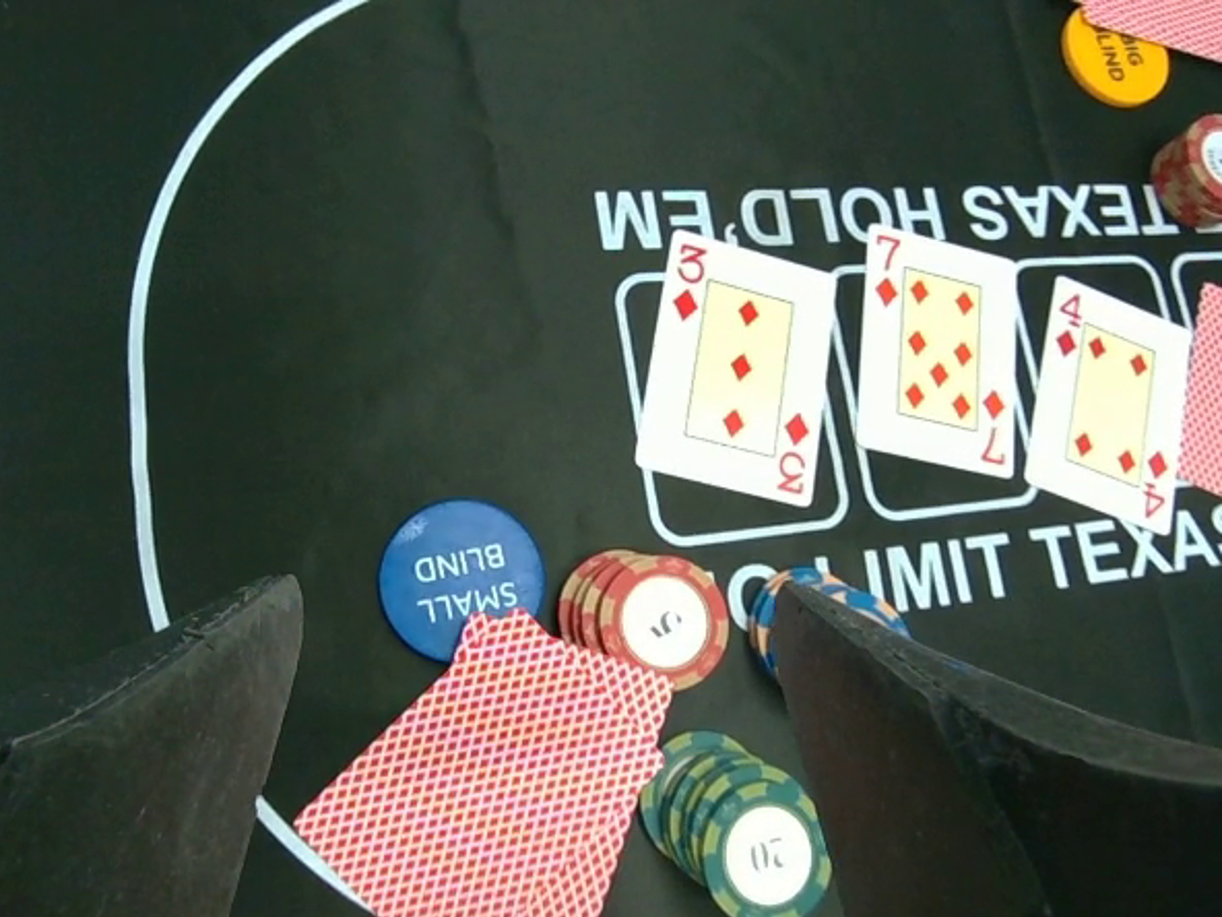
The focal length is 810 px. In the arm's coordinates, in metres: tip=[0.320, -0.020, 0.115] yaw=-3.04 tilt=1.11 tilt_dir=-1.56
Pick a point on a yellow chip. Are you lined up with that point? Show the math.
Yellow chip: pixel (1123, 71)
Where the gripper would land, going straight down: (478, 632)
Gap right in the picture ≈ 0.264 m
Gap up in the picture ≈ 0.239 m
Picture right, in the arm's axes = (cos(yaw), sin(yaw)) = (cos(-3.04), sin(-3.04)) = (-0.995, -0.101)
Picture up, in the arm's axes = (-sin(yaw), cos(yaw)) = (0.101, -0.995)
Move = gap right × picture right + gap up × picture up = 0.264 × (-0.995, -0.101) + 0.239 × (0.101, -0.995) = (-0.239, -0.264) m
New position = tip + move = (0.320, -0.020) + (-0.239, -0.264) = (0.081, -0.284) m
Length of the move = √((-0.239)² + (-0.264)²) = 0.356 m
Lined up (within 0.02 m)? 0.356 ≥ 0.02, so no
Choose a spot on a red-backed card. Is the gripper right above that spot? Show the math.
Red-backed card: pixel (1202, 432)
Where the gripper would land, going straight down: (478, 632)
Gap right in the picture ≈ 0.281 m
Gap up in the picture ≈ 0.084 m
Picture right, in the arm's axes = (cos(yaw), sin(yaw)) = (cos(-3.04), sin(-3.04)) = (-0.995, -0.101)
Picture up, in the arm's axes = (-sin(yaw), cos(yaw)) = (0.101, -0.995)
Move = gap right × picture right + gap up × picture up = 0.281 × (-0.995, -0.101) + 0.084 × (0.101, -0.995) = (-0.271, -0.112) m
New position = tip + move = (0.320, -0.020) + (-0.271, -0.112) = (0.049, -0.132) m
Length of the move = √((-0.271)² + (-0.112)²) = 0.293 m
Lined up (within 0.02 m)? 0.293 ≥ 0.02, so no
